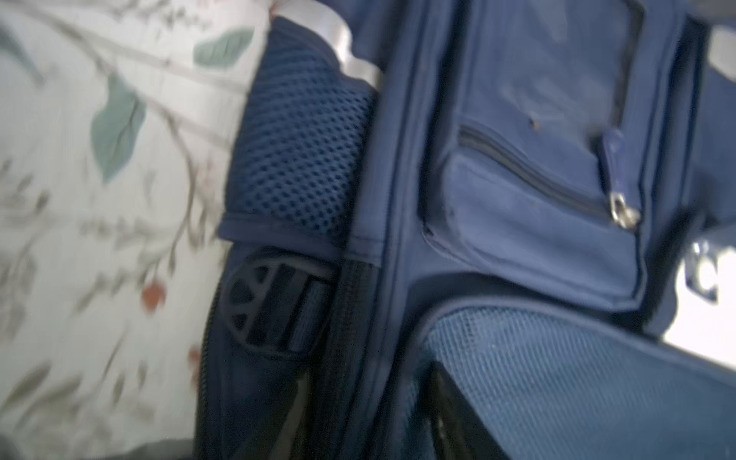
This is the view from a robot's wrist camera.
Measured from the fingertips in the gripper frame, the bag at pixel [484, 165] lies 4.5 centimetres to the right, 6.4 centimetres up and 3.5 centimetres forward.
